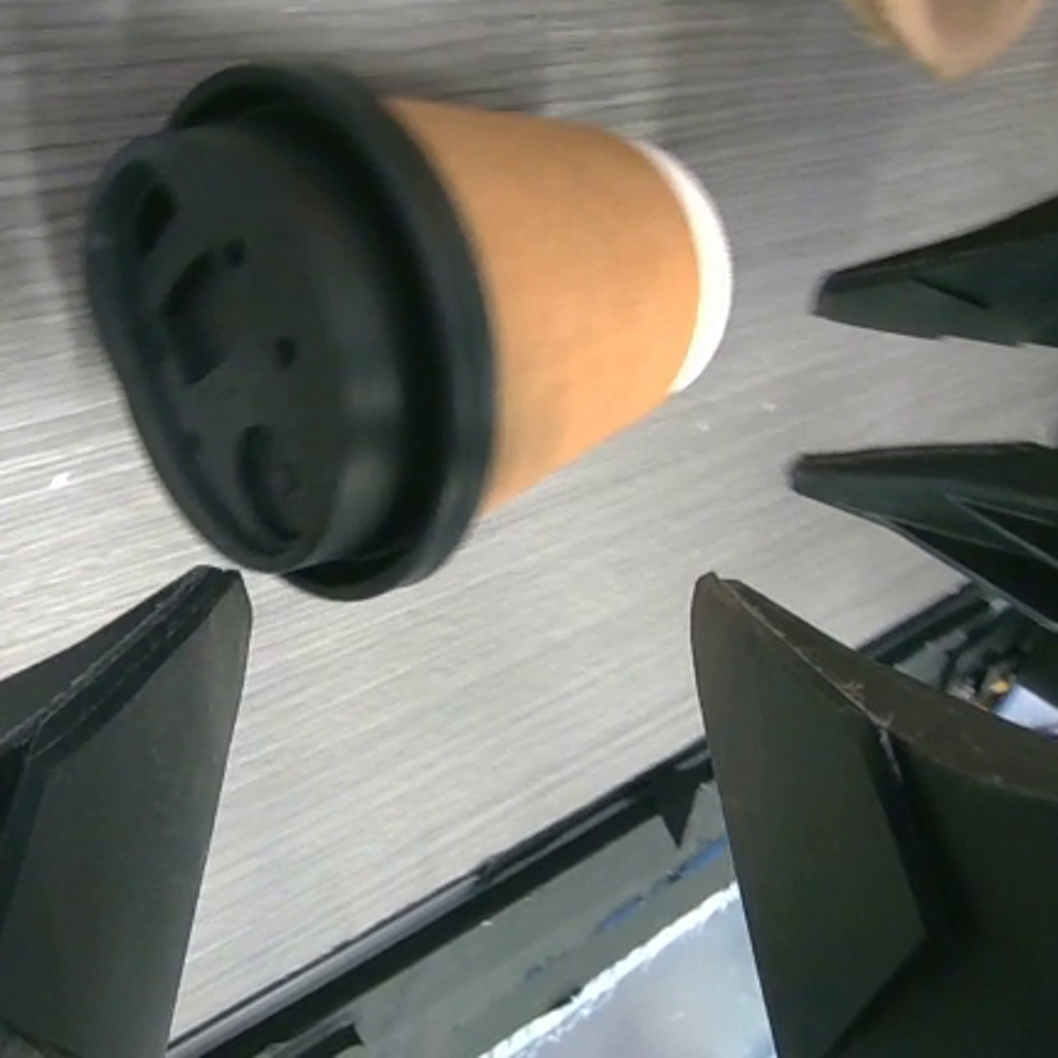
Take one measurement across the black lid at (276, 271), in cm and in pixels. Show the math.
Real span ≈ 8.8 cm
Edge pixels: (201, 87), (405, 584)
Span in the image = √((405 - 201)² + (584 - 87)²) = 537 px
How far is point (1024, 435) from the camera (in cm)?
49.9
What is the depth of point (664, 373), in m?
0.189
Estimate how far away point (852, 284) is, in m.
0.256
